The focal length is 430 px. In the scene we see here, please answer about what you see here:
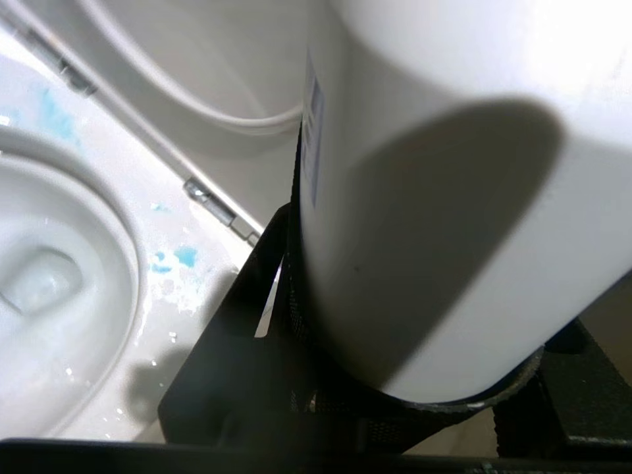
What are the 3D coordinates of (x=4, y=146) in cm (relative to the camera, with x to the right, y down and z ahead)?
(-28.7, -8.4, 40.8)

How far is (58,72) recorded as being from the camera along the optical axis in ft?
1.383

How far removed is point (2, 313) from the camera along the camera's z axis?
1.677 ft

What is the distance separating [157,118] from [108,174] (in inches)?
3.06

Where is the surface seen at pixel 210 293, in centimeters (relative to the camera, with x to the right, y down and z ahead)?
(-10.0, 5.4, 41.0)

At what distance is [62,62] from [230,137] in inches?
8.20

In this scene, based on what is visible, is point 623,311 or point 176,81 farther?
point 623,311

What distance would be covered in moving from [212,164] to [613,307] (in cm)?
54.2

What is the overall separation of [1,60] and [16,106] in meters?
0.047

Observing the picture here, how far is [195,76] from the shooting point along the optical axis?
1.100 ft

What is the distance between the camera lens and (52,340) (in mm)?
520

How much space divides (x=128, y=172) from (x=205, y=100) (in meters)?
0.127

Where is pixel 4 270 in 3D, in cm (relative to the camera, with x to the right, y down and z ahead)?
(-35.3, 3.8, 50.2)

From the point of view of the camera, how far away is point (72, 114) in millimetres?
417

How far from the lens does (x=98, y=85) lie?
40.9cm

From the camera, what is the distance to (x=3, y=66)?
40.9cm

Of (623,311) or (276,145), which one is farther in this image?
(623,311)

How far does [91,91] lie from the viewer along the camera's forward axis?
42.3cm

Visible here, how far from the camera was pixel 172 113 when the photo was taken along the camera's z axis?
36.8 centimetres

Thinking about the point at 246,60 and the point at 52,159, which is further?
the point at 52,159

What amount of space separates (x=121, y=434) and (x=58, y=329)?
23.1cm
